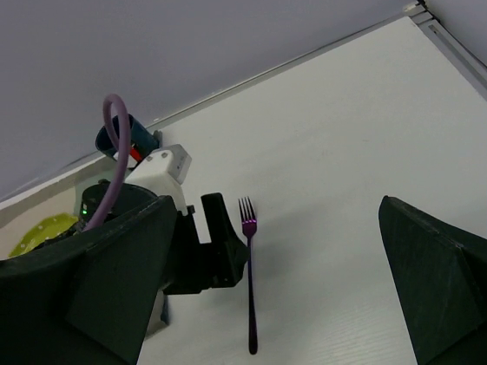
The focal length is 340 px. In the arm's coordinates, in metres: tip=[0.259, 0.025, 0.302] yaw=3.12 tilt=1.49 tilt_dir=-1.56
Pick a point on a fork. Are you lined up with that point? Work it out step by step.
Fork: pixel (251, 287)
Going straight down, the gripper lands at: (377, 323)
Gap right in the picture: about -0.157 m
Gap up in the picture: about 0.054 m
Picture right, in the arm's axes = (cos(yaw), sin(yaw)) = (cos(3.12), sin(3.12)) = (-1.000, 0.022)
Picture up, in the arm's axes = (-sin(yaw), cos(yaw)) = (-0.022, -1.000)
Move = gap right * picture right + gap up * picture up = -0.157 * (-1.000, 0.022) + 0.054 * (-0.022, -1.000) = (0.156, -0.057) m
New position = tip + move = (0.259, 0.025) + (0.156, -0.057) = (0.415, -0.032) m
Distance to move = sqrt(0.156^2 + (-0.057)^2) = 0.166 m
Lined up (within 0.02 m)? 0.166 >= 0.02, so no
